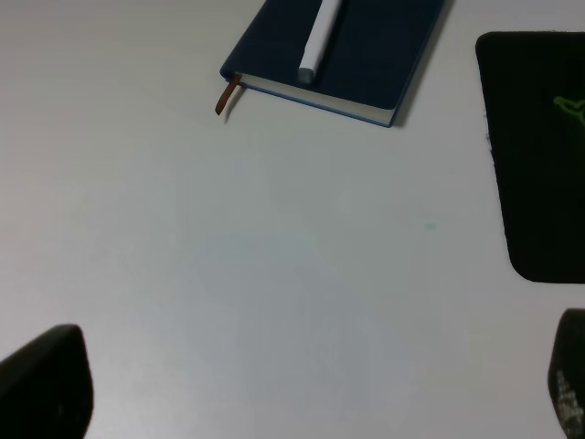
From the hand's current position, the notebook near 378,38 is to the right.
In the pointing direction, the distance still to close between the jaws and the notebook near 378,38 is 16.0 in.
